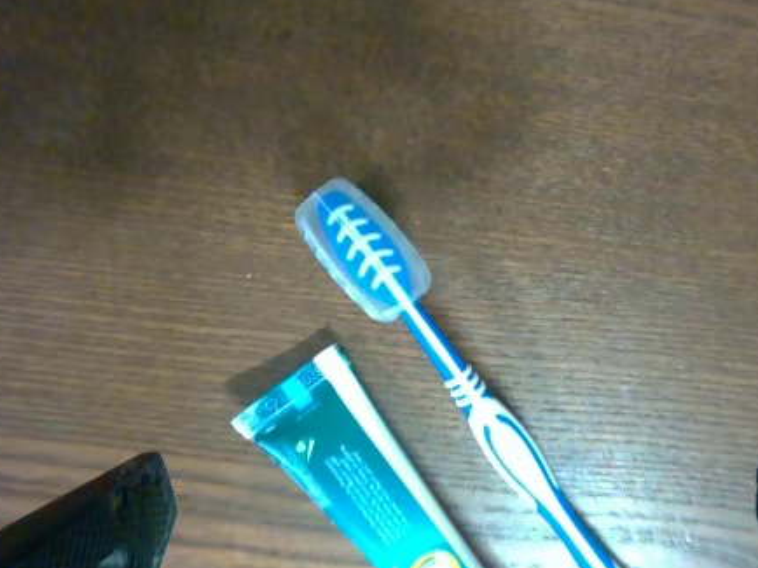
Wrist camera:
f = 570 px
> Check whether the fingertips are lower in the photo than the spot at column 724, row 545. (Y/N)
N.
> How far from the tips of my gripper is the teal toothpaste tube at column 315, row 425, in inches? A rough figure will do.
Approx. 3 in.
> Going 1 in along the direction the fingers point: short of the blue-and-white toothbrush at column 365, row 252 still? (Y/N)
Y.
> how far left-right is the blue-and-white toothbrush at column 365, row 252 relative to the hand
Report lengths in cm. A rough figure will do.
2 cm left.
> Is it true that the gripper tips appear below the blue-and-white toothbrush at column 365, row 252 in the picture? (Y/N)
Y.
